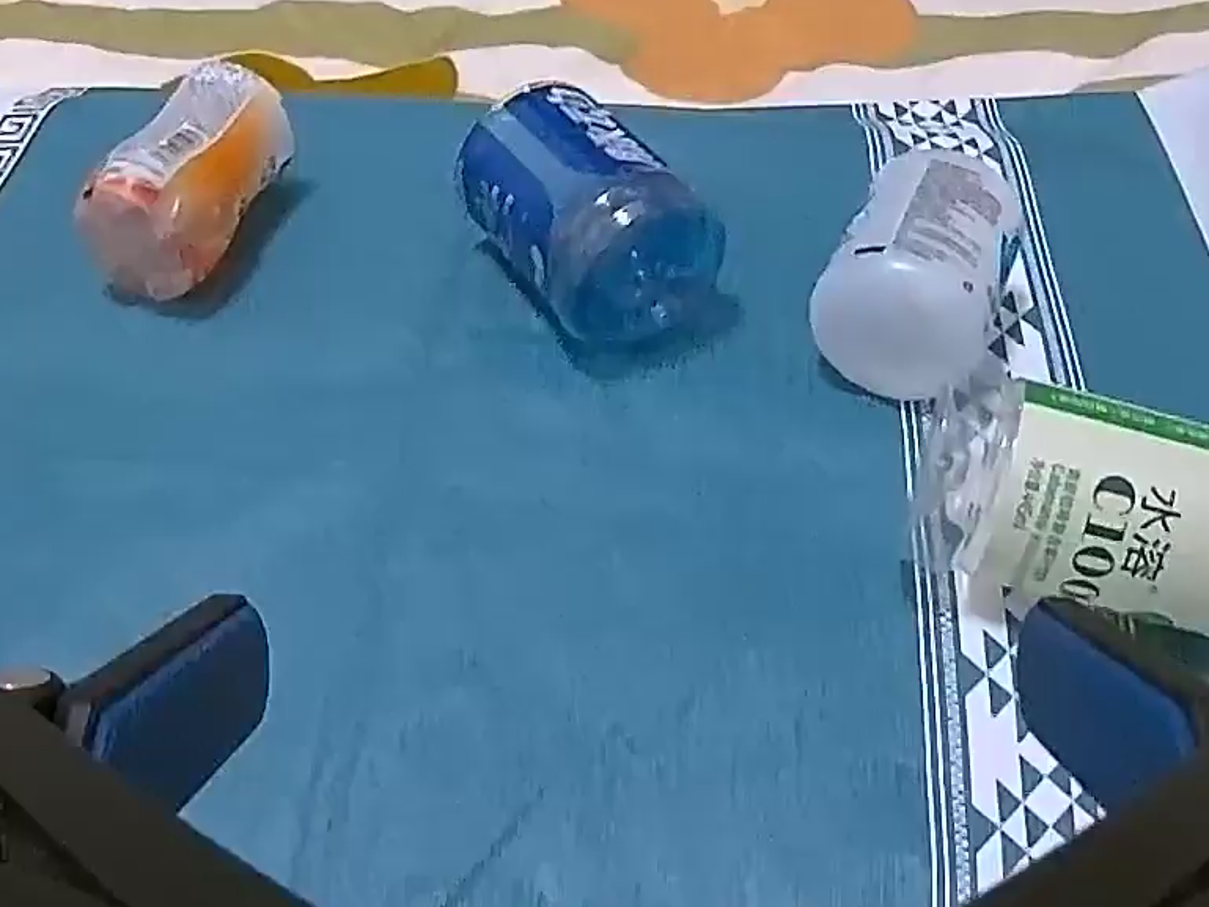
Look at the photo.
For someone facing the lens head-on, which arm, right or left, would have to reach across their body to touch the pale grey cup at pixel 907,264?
right
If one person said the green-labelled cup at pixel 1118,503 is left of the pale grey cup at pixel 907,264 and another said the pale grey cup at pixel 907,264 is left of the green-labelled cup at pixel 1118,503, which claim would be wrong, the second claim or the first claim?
the first claim
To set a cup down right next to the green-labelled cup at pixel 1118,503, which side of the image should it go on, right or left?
right
